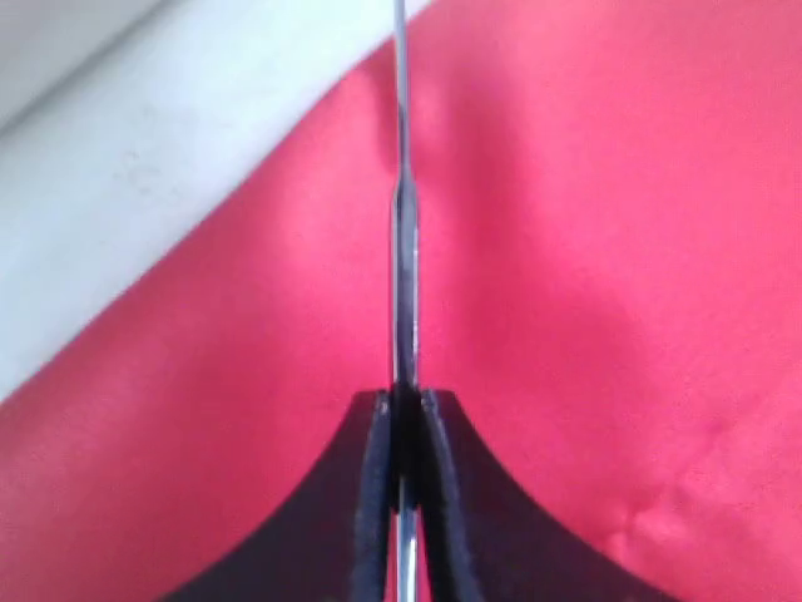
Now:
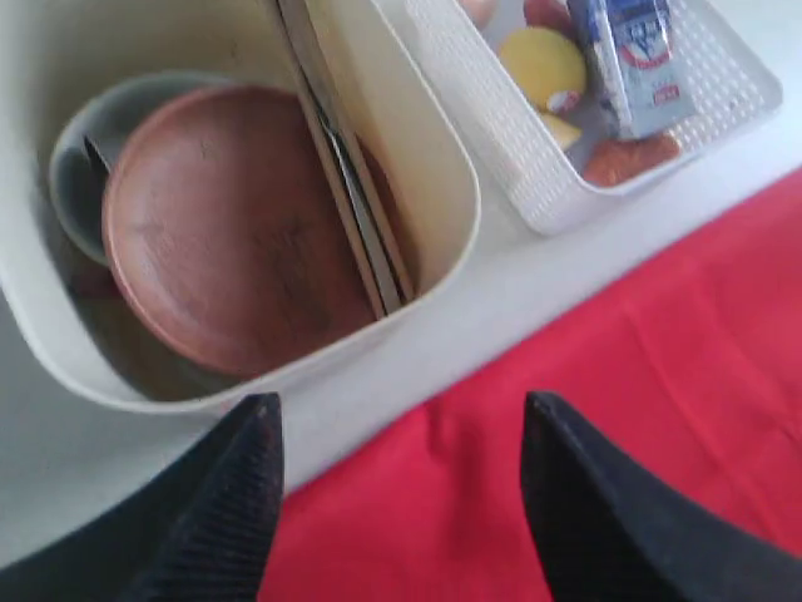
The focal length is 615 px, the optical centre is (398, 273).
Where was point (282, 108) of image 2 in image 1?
out of view
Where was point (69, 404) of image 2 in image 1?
out of view
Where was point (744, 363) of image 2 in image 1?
out of view
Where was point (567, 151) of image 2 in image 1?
out of view
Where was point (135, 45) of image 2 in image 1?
out of view
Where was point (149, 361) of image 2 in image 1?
out of view
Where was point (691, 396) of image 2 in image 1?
out of view
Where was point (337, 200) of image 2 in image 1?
out of view
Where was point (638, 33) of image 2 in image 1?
out of view
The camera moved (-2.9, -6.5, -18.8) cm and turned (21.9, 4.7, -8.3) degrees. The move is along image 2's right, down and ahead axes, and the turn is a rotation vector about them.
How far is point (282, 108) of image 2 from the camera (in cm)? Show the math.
In image 1: out of view, so can't triangulate
Estimated depth ~ 31.0 cm
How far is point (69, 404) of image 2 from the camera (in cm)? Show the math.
In image 1: out of view, so can't triangulate
Estimated depth ~ 33.4 cm
